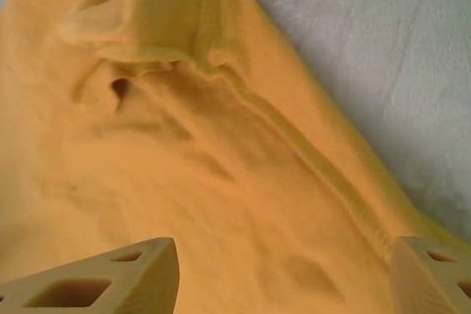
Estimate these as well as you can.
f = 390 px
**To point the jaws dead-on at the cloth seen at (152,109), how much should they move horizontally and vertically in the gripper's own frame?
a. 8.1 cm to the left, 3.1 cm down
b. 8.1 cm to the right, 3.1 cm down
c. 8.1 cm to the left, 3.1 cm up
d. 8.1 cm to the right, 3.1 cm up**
a

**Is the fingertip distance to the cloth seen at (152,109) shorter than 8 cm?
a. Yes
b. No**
b

